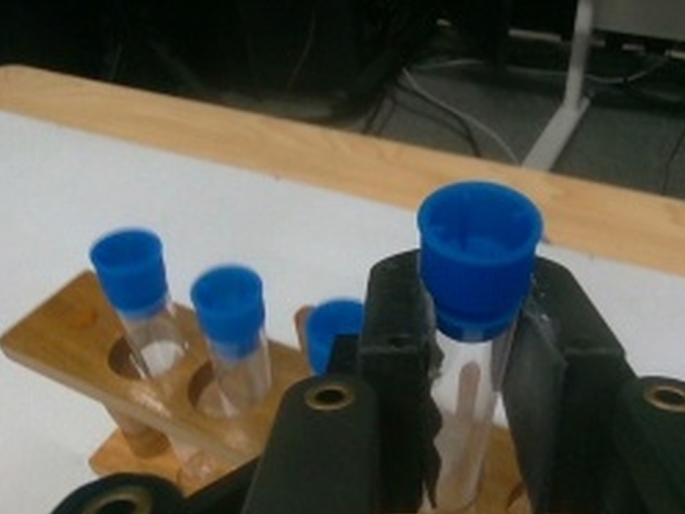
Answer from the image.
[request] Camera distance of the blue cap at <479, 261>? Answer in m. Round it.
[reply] 0.07 m
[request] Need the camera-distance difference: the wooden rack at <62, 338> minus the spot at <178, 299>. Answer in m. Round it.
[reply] -0.13 m
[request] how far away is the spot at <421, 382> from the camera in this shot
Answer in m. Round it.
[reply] 0.07 m
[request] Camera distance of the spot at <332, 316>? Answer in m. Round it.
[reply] 0.12 m
